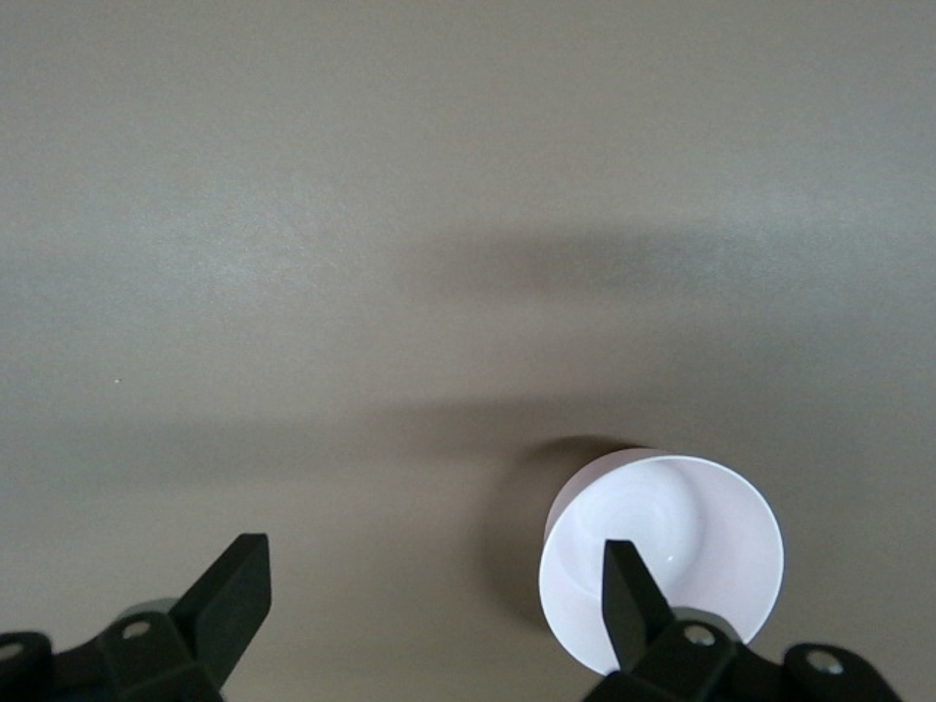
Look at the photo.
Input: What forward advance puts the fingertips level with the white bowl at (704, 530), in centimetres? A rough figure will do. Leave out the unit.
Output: 15
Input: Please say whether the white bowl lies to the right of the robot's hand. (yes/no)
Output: yes
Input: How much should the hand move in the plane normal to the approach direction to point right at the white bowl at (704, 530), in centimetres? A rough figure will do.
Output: 14 right / 5 down
